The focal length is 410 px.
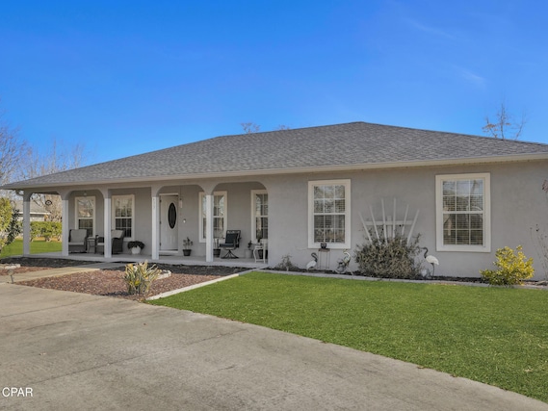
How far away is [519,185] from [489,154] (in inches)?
42.7

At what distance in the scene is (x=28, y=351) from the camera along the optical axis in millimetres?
4691

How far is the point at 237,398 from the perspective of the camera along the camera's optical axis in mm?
3438

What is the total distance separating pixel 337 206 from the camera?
36.7 ft

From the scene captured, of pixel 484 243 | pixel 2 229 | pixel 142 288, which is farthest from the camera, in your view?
pixel 2 229

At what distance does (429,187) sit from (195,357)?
25.1 feet

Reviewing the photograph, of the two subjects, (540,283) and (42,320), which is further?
(540,283)

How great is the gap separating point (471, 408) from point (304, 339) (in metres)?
2.24

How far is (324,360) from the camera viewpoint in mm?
4363

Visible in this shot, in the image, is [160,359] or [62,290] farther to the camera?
[62,290]

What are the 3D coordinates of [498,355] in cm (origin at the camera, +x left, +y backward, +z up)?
(-242, -447, -162)

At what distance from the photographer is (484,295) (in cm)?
797

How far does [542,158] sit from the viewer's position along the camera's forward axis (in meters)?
8.78

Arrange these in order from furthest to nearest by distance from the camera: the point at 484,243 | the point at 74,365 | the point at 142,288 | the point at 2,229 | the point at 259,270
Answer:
the point at 2,229
the point at 259,270
the point at 484,243
the point at 142,288
the point at 74,365

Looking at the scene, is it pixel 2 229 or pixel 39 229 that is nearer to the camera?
pixel 2 229

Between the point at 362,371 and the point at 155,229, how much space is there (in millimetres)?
10610

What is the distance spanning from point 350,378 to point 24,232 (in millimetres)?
16111

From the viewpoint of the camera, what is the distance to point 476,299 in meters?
7.50

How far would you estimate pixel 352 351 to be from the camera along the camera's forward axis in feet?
15.2

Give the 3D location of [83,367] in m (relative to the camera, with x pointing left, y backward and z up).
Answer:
(1.93, -4.17, -1.64)

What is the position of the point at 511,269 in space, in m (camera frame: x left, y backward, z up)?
(-5.05, -8.79, -1.35)

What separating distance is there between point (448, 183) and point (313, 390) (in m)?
7.85

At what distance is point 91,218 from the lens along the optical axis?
17361 mm
